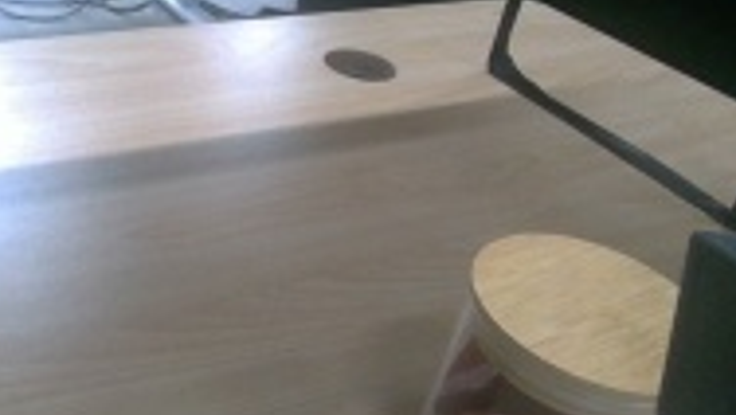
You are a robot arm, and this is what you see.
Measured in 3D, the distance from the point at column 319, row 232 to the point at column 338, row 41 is 0.214 m.
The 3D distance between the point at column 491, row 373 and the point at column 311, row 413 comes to 0.075 m.
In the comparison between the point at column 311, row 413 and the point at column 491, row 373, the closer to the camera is the point at column 491, row 373.
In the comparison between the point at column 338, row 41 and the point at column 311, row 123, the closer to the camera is the point at column 311, row 123.
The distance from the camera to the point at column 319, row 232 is 0.342 m.
